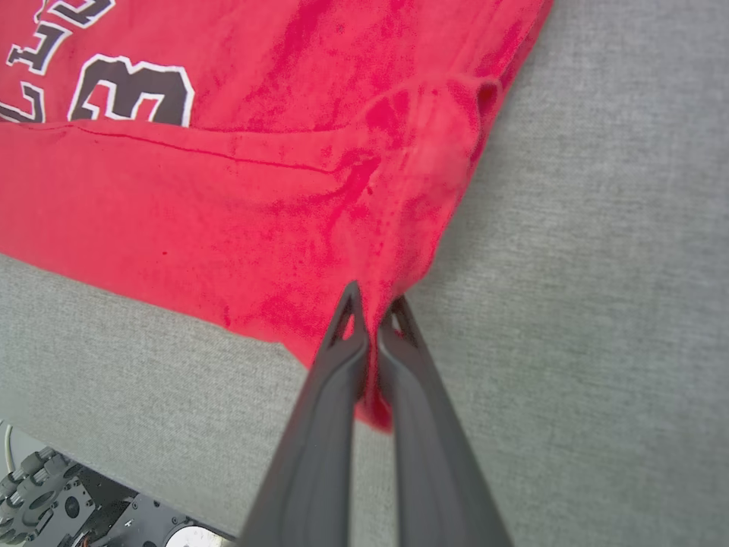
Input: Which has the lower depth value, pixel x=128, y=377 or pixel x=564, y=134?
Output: Pixel x=564, y=134.
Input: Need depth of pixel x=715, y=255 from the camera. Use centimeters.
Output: 11.1 centimeters.
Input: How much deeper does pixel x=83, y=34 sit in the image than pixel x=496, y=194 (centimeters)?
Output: 5.6 centimeters.
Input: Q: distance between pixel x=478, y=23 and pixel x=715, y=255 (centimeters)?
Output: 10.9 centimeters.
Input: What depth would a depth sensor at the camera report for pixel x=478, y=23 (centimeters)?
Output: 12.7 centimeters.
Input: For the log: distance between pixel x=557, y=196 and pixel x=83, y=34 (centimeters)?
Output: 24.0 centimeters.
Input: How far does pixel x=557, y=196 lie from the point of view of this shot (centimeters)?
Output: 12.4 centimeters.
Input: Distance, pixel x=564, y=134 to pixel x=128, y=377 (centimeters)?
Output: 21.3 centimeters.
